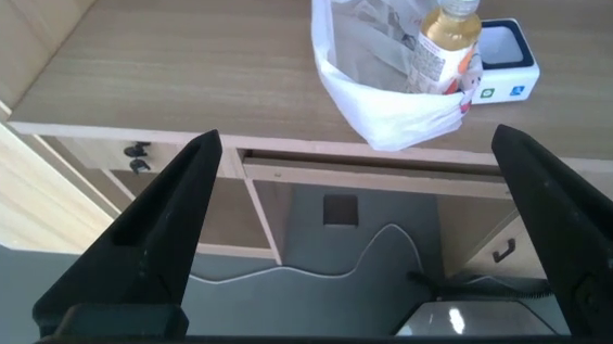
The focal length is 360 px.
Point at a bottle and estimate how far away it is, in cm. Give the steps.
Position in the image: (450, 27)
Opposite edges: (421, 30), (473, 48)
Size in the image = sqrt((473 - 421)**2 + (48 - 30)**2) = 55 px
Real size ~ 5.9 cm
Distance = focal length * real size / size in the image = 360 * 5.9 / 55 = 38.6 cm
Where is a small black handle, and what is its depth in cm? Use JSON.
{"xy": [499, 256], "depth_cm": 75.4}
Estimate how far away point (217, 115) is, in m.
0.469
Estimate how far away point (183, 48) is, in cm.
54.5
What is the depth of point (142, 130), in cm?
45.6
